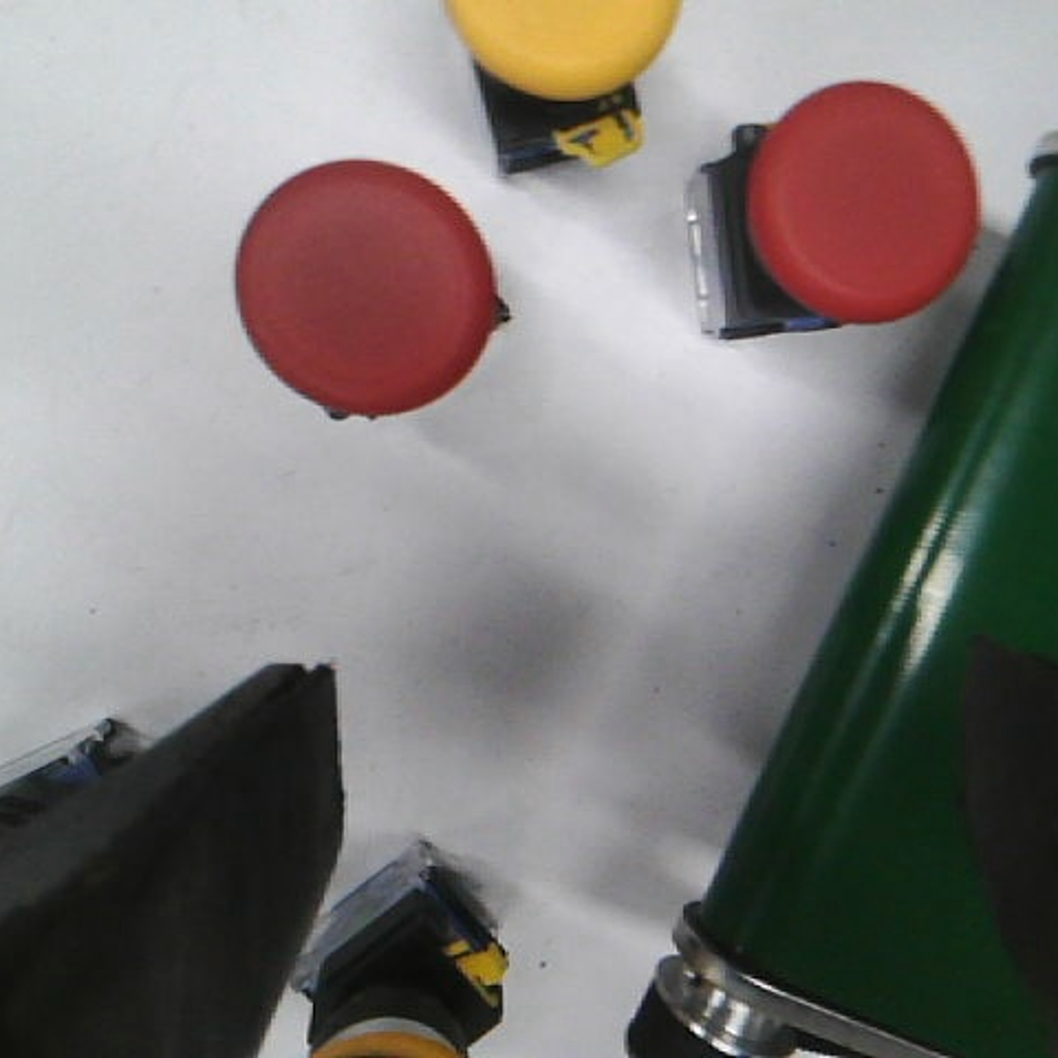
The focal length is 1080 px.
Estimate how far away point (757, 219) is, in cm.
17.4
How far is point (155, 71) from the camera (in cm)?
22.6
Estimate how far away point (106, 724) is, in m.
0.231
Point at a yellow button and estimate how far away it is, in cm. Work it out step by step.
Pixel: (556, 49)
Edge pixels: (470, 49), (660, 49)
Size in the image = 660 - 470 = 190 px
Physical size ≈ 2.9 cm
Distance = focal length × physical size / size in the image = 1080 × 2.9 / 190 = 16.5 cm
